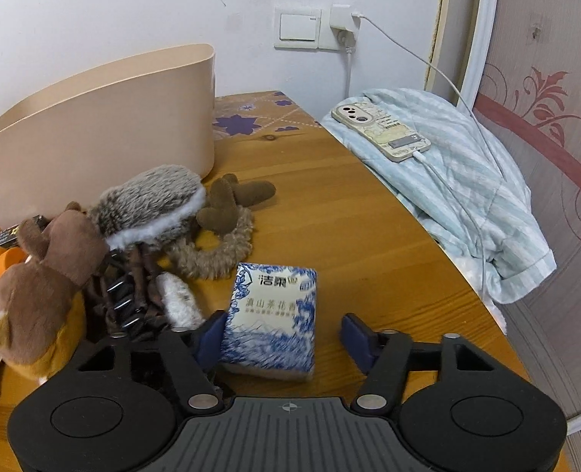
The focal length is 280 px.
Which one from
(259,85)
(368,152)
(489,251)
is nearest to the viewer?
(489,251)

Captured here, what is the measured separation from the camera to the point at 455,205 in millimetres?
327

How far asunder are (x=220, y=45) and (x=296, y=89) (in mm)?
178

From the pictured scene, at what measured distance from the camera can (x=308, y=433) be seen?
4.6 centimetres

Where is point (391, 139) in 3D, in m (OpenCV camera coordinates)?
(0.143, -0.137, 0.372)

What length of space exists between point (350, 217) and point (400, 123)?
25.0 cm

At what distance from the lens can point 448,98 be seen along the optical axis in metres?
0.623

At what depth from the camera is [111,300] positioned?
13.0 cm

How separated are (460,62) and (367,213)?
0.650 meters

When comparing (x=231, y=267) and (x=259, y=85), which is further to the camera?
(x=259, y=85)

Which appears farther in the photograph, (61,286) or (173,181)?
(173,181)

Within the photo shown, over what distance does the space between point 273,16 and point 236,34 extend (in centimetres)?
7.5

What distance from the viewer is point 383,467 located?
36mm

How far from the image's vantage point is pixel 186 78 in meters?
0.181

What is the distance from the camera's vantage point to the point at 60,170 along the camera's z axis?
183mm

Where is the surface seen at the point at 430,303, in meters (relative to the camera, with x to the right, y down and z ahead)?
(0.099, 0.047, 0.180)

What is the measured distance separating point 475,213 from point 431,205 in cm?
6.1

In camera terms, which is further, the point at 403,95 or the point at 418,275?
the point at 403,95

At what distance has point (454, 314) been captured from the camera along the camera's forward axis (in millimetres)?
174

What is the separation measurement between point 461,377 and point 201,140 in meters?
0.245

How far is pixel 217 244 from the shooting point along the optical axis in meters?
0.209

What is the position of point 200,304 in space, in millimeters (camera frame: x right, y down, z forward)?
(-58, 43, 174)

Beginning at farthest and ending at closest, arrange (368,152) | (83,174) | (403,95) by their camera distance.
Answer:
(403,95)
(368,152)
(83,174)
